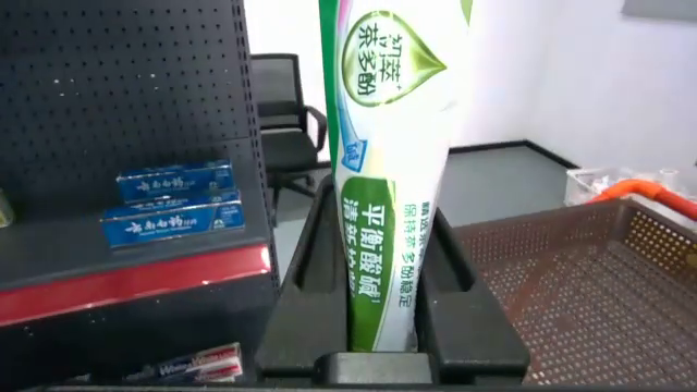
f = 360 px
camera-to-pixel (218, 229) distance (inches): 21.2
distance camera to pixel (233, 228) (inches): 21.3
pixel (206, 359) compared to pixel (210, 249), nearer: pixel (210, 249)
